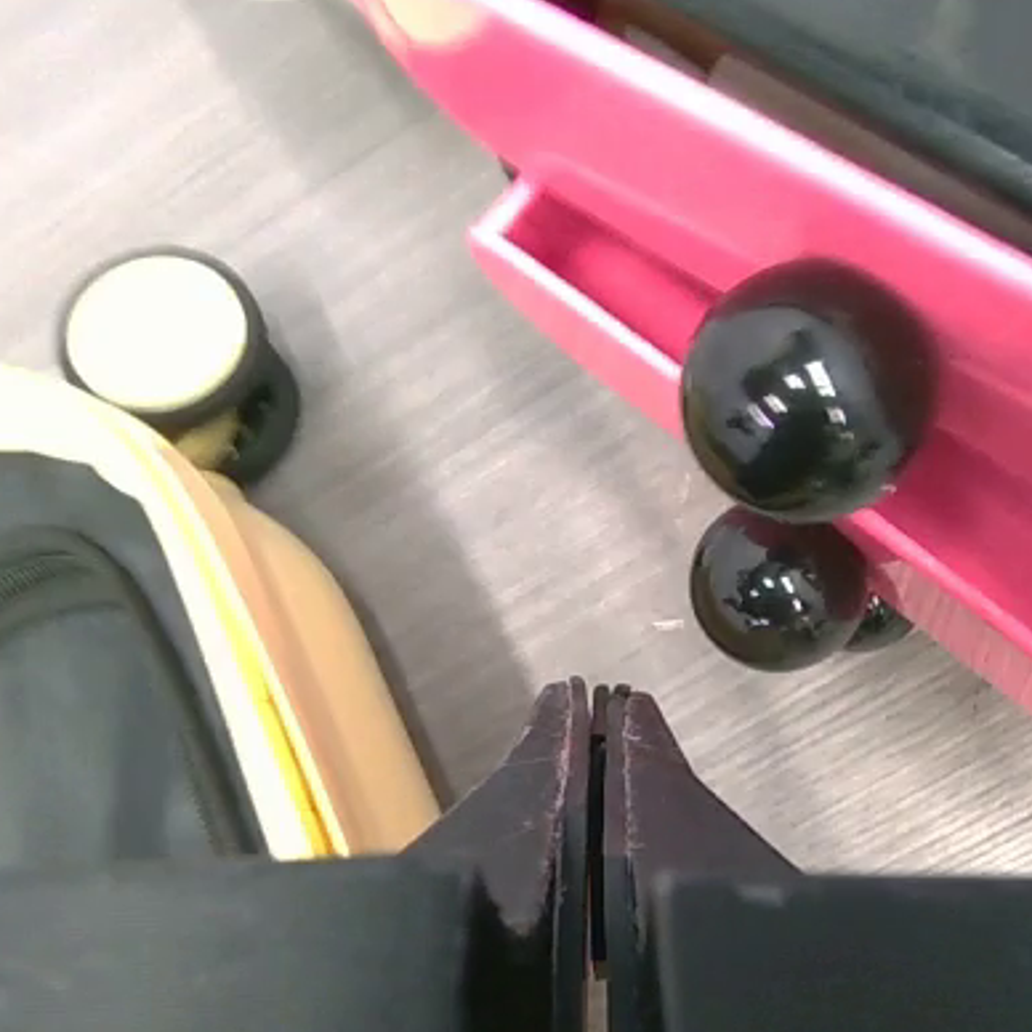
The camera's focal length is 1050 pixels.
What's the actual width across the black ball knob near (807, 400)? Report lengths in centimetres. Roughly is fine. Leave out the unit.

3

